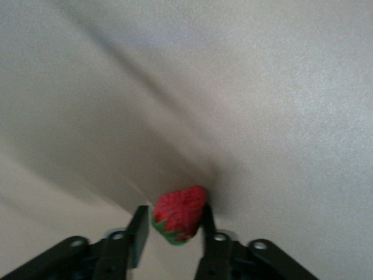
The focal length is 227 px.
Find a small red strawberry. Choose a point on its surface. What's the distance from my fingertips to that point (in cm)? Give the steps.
Where the fingertips would meet: pixel (174, 228), depth ~ 16.4 cm
Small red strawberry: pixel (180, 210), depth ~ 13.2 cm
Ahead = object depth - fingertip depth = 13.2 - 16.4 = -3.2 cm
Right of the fingertips ~ 0.6 cm
Down from the fingertips ~ -2.3 cm
Distance = sqrt(ahead**2 + right**2 + down**2) = sqrt((-3.2)**2 + 0.6**2 + (-2.3)**2) = 4.0 cm
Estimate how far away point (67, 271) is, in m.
0.101
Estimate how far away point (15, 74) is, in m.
0.138
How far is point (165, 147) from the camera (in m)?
0.142
